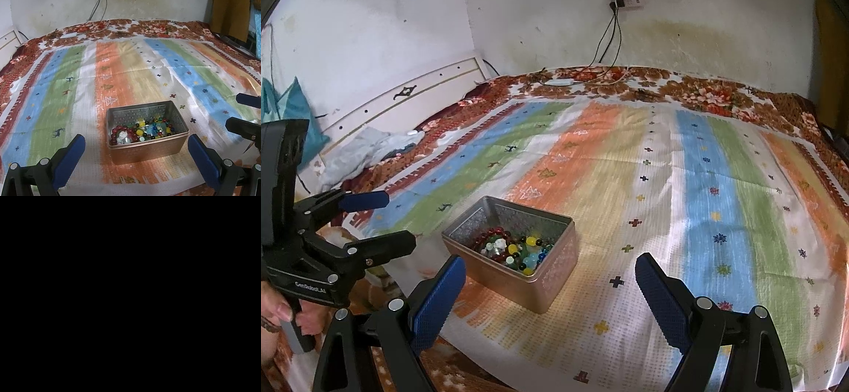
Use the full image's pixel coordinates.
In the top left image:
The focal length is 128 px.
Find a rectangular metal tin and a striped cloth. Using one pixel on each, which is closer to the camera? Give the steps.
Rectangular metal tin: pixel (150, 151), depth ≈ 20.9 cm
Striped cloth: pixel (134, 80), depth ≈ 44.3 cm
Depths: 20.9 < 44.3
Answer: rectangular metal tin
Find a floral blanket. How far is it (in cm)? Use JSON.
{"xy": [155, 30], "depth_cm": 94.3}
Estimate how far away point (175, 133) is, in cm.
25.1
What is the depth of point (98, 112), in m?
0.326
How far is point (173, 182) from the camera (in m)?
0.179
